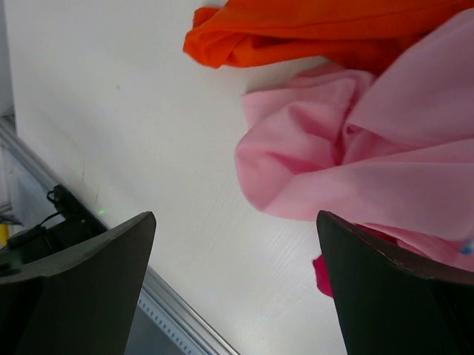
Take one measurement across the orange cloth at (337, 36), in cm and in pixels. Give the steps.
Real size ~ 16.9 cm
Edges: (186, 36), (421, 36)
Size in the image = 421 - 186 = 235 px
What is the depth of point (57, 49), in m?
0.398
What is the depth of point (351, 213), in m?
0.165
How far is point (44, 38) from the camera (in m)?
0.405
